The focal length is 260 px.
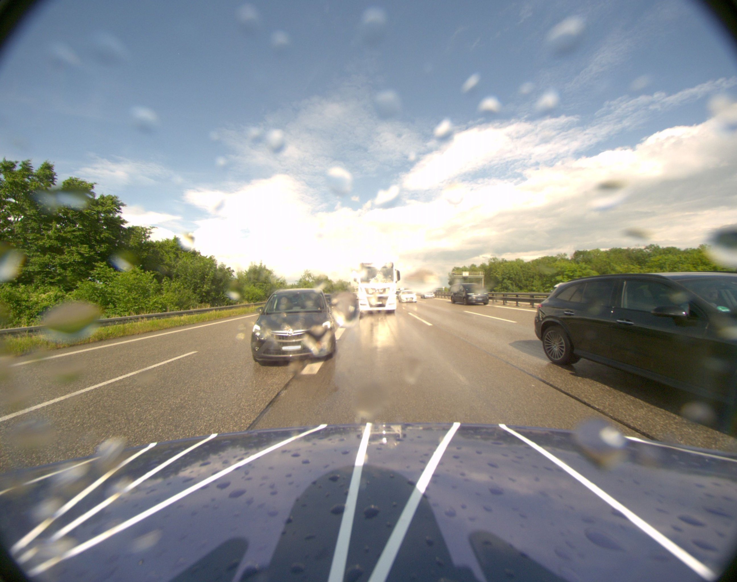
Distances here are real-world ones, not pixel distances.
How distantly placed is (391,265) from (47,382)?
14.5 meters

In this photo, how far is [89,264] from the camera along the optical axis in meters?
16.3

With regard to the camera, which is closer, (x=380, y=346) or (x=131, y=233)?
(x=380, y=346)

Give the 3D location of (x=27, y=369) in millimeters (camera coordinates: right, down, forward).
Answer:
(-8518, 1870, 6433)

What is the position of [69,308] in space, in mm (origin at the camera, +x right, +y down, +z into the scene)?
(-13865, 673, 11938)

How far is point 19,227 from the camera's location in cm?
1378

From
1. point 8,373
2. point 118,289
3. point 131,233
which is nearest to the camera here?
point 8,373

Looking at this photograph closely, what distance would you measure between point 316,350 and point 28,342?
9670mm

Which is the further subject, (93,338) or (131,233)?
(131,233)

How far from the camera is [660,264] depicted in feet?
167

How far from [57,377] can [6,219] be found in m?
20.1

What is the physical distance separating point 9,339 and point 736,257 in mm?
76061

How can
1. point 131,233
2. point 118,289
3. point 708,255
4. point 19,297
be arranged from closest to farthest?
point 19,297 → point 118,289 → point 131,233 → point 708,255

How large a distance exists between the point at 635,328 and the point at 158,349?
11.4m

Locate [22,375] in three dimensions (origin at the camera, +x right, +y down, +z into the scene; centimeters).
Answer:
(-793, 186, 591)

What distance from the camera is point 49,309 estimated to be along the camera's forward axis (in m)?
11.2

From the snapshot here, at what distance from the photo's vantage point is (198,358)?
22.3 feet

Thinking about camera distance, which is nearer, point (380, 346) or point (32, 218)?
point (380, 346)

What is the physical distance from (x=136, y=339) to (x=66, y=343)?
199cm

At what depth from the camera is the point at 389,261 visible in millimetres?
16956

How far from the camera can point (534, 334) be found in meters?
5.48

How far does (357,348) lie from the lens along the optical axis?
749 cm

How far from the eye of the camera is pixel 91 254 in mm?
15527
